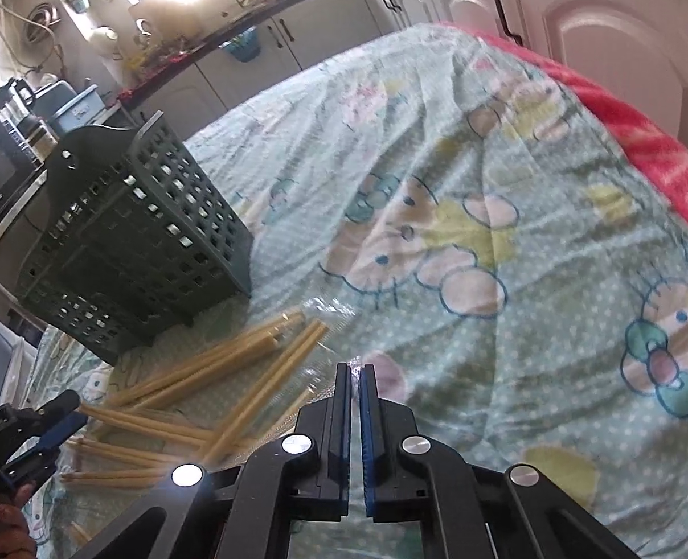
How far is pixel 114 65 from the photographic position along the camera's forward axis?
143.4cm

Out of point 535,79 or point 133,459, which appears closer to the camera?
point 133,459

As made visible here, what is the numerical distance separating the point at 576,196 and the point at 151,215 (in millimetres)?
238

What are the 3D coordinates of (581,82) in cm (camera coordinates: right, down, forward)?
(20.4, -17.4, 21.6)

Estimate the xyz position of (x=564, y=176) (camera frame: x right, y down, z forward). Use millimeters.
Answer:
(130, -62, 171)

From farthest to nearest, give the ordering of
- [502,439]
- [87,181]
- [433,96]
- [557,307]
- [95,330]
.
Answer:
[433,96], [95,330], [87,181], [557,307], [502,439]

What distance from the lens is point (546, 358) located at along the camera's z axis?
121mm

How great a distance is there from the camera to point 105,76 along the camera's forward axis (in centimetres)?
138.2

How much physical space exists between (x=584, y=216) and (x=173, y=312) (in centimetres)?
26.9

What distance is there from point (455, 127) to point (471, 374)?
18.6 cm

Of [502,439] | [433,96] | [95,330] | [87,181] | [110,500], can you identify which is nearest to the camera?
[502,439]

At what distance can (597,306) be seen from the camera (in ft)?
0.401

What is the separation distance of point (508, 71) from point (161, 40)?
6.776ft

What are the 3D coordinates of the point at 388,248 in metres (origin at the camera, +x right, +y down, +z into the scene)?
(0.025, -0.018, 0.196)

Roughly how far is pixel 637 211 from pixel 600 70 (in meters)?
0.288

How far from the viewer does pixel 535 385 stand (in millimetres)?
117

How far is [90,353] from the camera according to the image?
29.4 cm

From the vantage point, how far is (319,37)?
4.309ft

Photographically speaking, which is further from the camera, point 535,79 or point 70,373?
point 70,373

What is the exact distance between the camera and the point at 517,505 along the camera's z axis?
0.176ft

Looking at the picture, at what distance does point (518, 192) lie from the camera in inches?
7.13

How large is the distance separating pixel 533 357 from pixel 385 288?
0.271 ft

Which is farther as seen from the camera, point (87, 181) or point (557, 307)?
point (87, 181)
